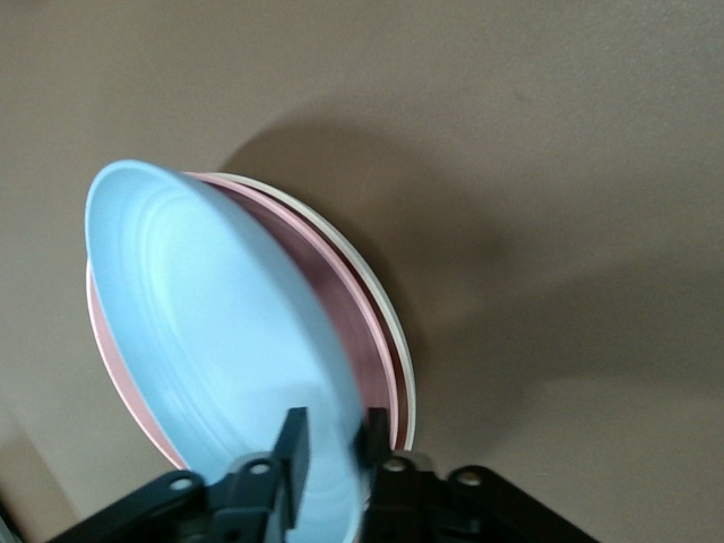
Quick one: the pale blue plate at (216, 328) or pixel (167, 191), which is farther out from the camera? The pale blue plate at (216, 328)
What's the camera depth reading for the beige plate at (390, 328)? Approximately 18.3 centimetres
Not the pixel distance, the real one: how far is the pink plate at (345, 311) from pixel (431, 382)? Approximately 5.3 centimetres
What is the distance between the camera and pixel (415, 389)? Approximately 20.4 centimetres
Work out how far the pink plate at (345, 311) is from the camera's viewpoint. Approximately 18.7 centimetres
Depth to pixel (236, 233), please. Approximately 15.6 centimetres
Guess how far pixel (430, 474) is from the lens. Approximately 12.3 centimetres
